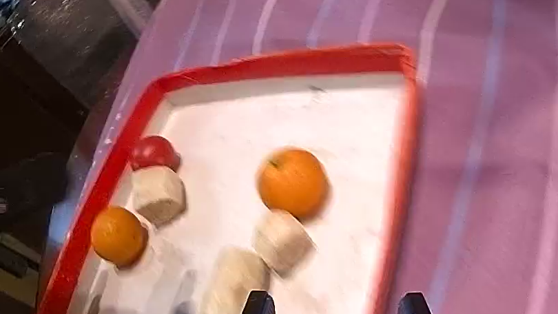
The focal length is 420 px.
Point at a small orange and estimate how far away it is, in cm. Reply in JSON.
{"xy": [291, 176], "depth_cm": 19.6}
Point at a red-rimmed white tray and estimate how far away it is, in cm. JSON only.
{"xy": [348, 105], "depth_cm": 24.6}
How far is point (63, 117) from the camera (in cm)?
58.4
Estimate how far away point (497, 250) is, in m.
0.169
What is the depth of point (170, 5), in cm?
34.3
